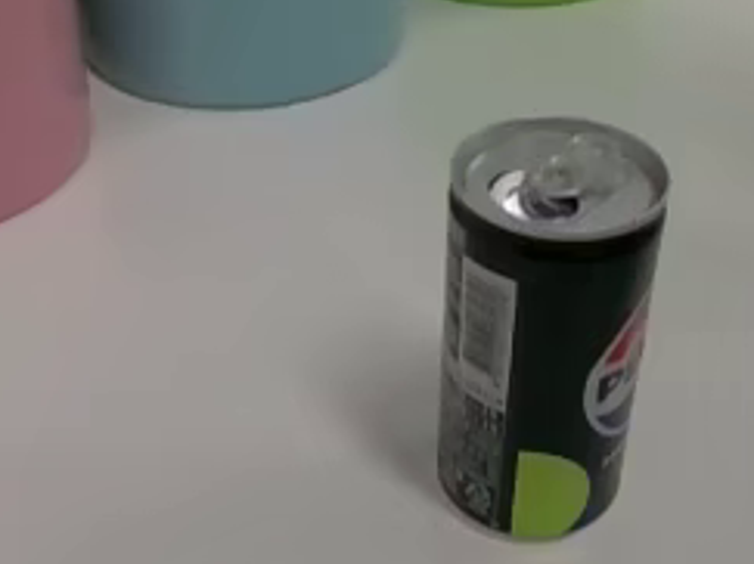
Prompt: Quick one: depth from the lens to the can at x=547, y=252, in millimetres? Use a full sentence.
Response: The z-distance from the camera to the can at x=547, y=252 is 274 millimetres.

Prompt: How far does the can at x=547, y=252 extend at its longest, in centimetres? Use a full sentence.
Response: At full length, the can at x=547, y=252 measures close to 11.2 centimetres.

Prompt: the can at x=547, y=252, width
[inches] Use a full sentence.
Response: The real-world width of the can at x=547, y=252 is close to 1.9 inches.

